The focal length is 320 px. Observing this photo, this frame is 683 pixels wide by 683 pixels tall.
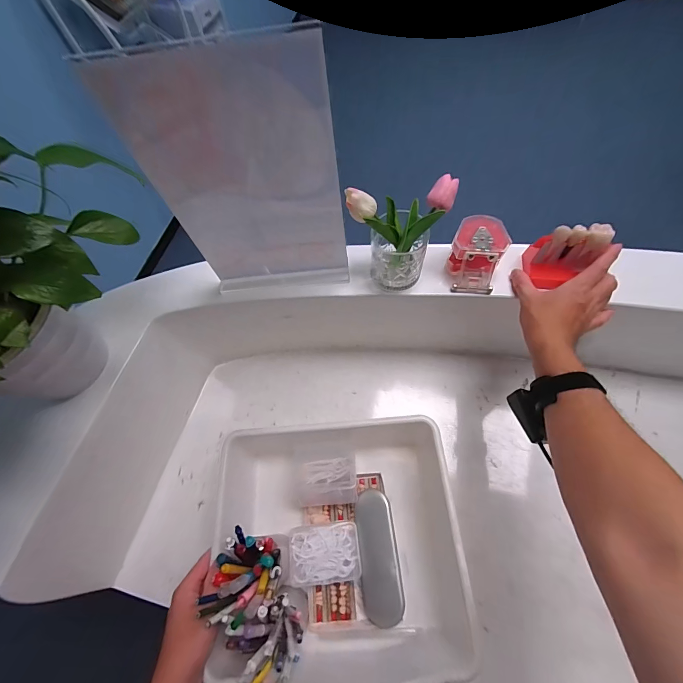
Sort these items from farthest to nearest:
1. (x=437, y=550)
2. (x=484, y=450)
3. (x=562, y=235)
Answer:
(x=484, y=450), (x=437, y=550), (x=562, y=235)

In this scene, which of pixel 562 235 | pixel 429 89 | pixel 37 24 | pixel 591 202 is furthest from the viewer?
pixel 429 89

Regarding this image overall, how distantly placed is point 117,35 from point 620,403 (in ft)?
6.258

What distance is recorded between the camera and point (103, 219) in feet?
1.231

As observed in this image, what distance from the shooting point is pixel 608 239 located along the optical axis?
421 mm

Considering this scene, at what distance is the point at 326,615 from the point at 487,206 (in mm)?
2389

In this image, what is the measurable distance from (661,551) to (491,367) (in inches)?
17.00

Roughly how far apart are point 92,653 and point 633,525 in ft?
6.950

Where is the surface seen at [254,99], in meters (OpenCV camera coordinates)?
(-0.082, -0.228, 0.306)

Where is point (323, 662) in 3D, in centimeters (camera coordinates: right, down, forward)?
(-2.5, 45.1, 45.5)

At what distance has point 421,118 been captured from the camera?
2.224m

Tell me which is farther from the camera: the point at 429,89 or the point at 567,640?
the point at 429,89

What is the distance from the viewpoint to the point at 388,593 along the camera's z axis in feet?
1.524

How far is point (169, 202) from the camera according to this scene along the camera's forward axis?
390 mm

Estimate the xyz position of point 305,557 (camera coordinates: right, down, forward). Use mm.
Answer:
(-55, 328, 491)

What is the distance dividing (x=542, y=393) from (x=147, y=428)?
60.8 centimetres

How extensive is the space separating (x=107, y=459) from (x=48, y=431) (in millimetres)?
87

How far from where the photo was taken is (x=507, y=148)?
2.117 metres

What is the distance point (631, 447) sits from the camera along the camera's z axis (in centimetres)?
29.1

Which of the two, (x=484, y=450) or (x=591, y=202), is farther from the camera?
(x=591, y=202)

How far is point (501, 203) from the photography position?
2.173 metres

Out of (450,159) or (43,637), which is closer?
(43,637)

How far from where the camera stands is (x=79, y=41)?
124.0 centimetres
